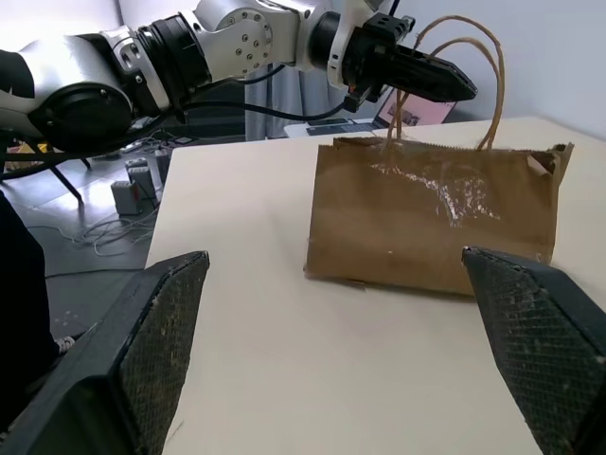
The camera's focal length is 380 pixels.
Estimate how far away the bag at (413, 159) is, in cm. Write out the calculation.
True span ≈ 19.9 cm
Opposite edges: (319, 149), (563, 177)
Apparent span = √((563 − 319)² + (177 − 149)²) = 246 px
Distance = focal length × true span / apparent span = 380 × 19.9 / 246 = 30.7 cm
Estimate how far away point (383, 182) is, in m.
0.33
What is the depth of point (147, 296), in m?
0.07
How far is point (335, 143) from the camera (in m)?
0.33
